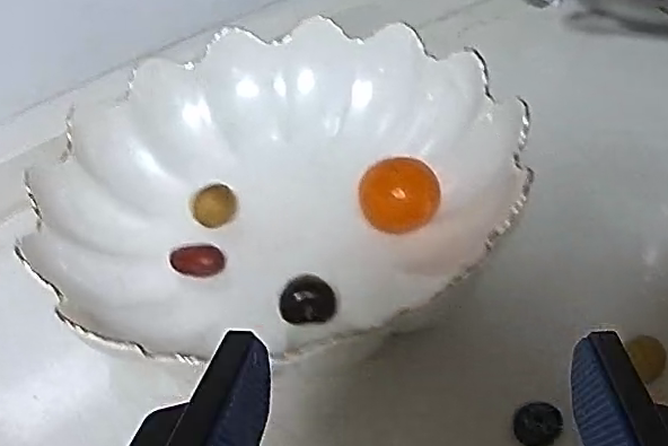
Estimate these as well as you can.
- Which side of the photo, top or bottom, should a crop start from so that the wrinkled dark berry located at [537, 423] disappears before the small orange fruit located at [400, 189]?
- bottom
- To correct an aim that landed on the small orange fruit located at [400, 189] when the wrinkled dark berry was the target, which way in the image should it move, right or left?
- right
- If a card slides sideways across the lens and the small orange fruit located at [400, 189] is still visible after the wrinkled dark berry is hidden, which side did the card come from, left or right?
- right
